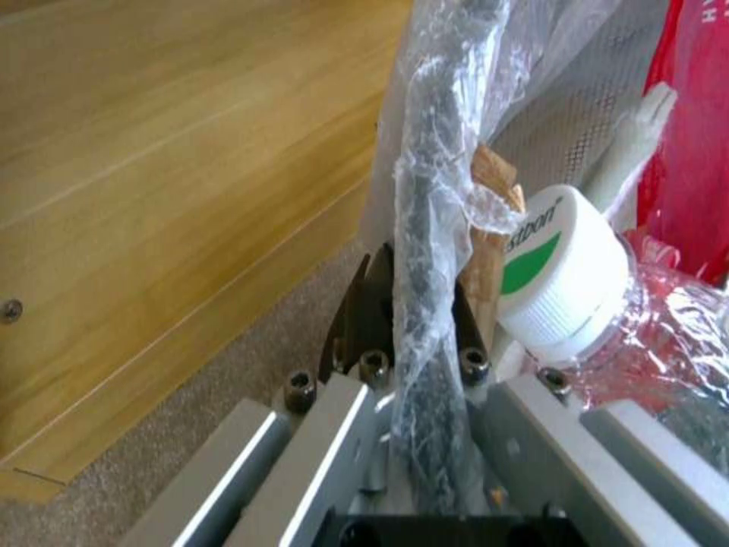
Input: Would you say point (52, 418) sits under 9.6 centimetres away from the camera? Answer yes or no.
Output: No.
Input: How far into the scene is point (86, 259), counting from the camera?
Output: 26.2 centimetres.
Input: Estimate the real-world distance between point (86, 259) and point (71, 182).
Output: 5.5 centimetres.
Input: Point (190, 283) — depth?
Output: 27.4 centimetres.
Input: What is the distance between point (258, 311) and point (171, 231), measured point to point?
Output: 10.1 centimetres.
